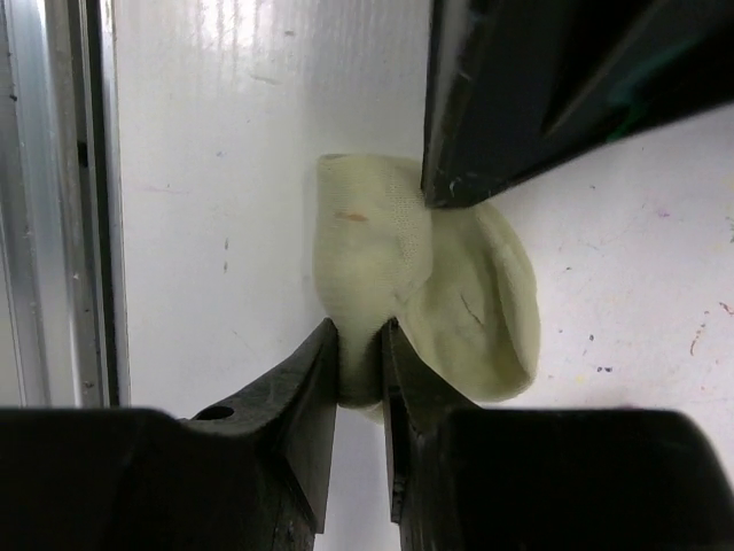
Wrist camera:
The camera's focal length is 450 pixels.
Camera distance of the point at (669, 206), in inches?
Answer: 6.3
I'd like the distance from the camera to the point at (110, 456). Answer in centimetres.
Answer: 3.3
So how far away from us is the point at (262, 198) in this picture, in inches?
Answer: 5.8
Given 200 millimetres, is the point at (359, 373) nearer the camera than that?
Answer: yep
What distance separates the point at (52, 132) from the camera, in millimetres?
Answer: 135
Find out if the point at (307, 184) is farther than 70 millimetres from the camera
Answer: yep
